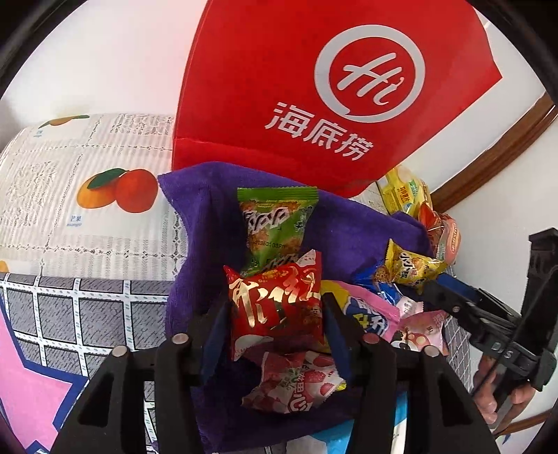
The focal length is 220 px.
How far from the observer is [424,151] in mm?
348

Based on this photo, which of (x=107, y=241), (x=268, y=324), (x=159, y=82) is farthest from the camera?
(x=159, y=82)

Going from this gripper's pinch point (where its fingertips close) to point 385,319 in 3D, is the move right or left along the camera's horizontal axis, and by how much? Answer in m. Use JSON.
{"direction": "right", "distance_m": 0.075}

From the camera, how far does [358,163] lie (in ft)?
0.619

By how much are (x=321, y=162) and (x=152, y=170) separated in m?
0.161

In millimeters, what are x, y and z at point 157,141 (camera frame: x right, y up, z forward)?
(-127, 110, 188)

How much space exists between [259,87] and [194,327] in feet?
0.459

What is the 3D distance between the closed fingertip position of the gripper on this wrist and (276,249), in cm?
3.2

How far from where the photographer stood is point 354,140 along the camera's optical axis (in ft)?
0.523

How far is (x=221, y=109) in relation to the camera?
0.405 ft

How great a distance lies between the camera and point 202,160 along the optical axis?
16.2cm

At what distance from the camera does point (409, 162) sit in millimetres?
384

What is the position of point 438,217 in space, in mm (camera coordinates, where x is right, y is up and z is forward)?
(281, 45, 290)

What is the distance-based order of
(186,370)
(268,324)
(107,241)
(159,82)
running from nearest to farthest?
1. (186,370)
2. (268,324)
3. (107,241)
4. (159,82)

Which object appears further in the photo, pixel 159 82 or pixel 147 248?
pixel 159 82

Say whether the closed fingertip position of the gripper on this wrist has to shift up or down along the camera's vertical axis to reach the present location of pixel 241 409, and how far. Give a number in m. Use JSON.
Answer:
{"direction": "down", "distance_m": 0.081}

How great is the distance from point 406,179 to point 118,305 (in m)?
0.414

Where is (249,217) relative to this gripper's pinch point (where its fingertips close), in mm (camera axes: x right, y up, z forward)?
(-18, 53, 21)

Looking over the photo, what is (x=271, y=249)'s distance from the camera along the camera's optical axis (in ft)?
0.457

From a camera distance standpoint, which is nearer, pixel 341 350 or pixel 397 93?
pixel 341 350

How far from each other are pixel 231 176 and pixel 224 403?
0.548 ft

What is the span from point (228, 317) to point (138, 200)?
132 mm

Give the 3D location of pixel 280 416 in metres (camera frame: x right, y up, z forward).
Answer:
(0.004, -0.125, 0.118)

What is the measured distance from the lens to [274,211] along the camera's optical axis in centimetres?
14.4

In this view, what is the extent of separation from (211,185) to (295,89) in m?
0.091

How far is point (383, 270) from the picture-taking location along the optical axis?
8.87 inches
